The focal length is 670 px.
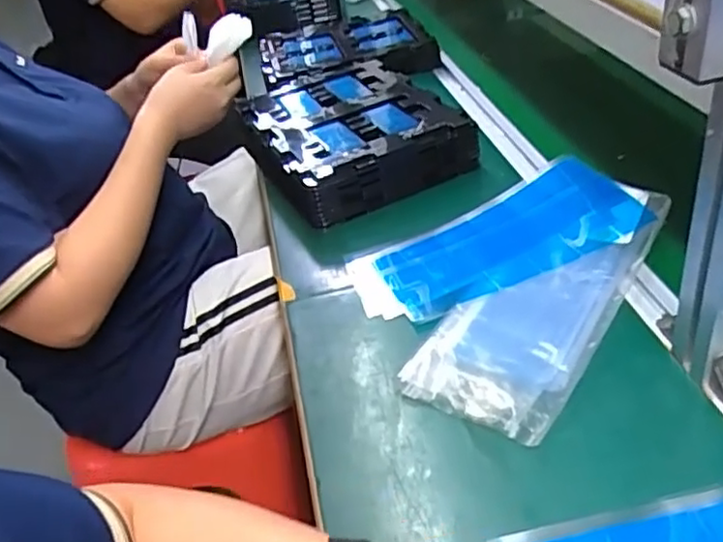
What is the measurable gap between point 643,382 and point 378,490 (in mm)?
217

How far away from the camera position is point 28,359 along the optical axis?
74.5 cm

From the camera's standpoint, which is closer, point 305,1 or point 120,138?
point 120,138

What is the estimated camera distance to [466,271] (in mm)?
635

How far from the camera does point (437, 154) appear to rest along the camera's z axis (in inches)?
29.28

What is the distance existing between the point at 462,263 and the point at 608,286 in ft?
0.441

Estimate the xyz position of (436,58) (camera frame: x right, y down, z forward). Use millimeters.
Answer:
(116, -330, 1019)

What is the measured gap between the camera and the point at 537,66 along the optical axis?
1.044m

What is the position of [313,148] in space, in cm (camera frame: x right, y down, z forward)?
(-5.5, -14.1, 75.9)

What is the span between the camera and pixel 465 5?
4.233ft

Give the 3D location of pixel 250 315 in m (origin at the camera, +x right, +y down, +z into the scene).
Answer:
(-0.127, 0.049, 0.772)

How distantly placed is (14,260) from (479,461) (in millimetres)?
432

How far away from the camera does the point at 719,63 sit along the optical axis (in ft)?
1.150

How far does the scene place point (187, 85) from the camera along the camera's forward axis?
0.710 meters

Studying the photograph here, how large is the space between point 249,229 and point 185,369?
308 millimetres

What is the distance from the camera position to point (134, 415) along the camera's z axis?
2.599 feet

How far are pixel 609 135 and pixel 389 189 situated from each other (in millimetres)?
461

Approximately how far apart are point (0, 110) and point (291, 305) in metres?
0.333

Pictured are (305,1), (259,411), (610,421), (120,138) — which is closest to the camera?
(610,421)

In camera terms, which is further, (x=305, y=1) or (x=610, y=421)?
(x=305, y=1)

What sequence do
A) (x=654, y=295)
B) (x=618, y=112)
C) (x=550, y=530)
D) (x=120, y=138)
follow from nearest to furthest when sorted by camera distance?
1. (x=550, y=530)
2. (x=654, y=295)
3. (x=120, y=138)
4. (x=618, y=112)

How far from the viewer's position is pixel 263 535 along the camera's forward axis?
14.10 inches

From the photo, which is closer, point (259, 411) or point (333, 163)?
point (333, 163)
